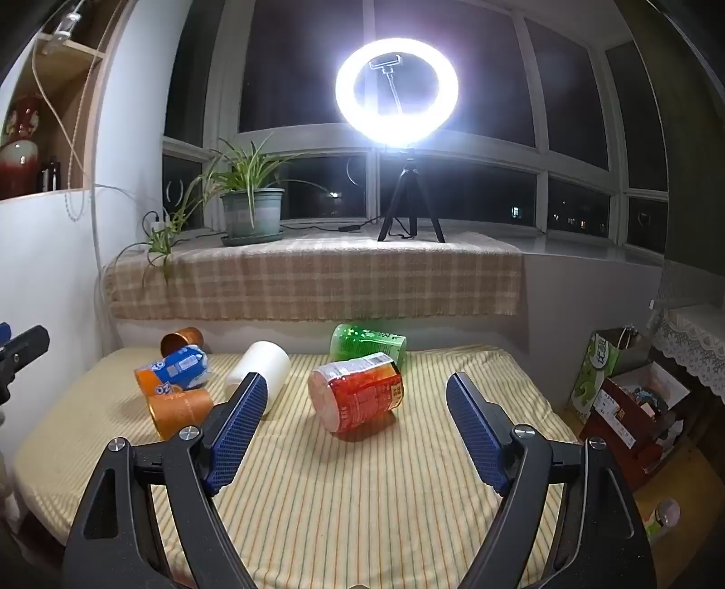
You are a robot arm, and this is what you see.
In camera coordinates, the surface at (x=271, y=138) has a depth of 40.2 inches.
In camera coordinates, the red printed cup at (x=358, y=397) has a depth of 11.5 inches.
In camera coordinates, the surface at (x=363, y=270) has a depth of 18.5 inches.
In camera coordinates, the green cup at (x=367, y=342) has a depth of 17.0 inches.
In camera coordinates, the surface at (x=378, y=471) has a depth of 10.1 inches.
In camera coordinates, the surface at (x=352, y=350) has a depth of 17.2 inches.
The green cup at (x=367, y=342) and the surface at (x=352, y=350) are 1.1 inches apart.
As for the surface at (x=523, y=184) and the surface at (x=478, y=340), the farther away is the surface at (x=523, y=184).
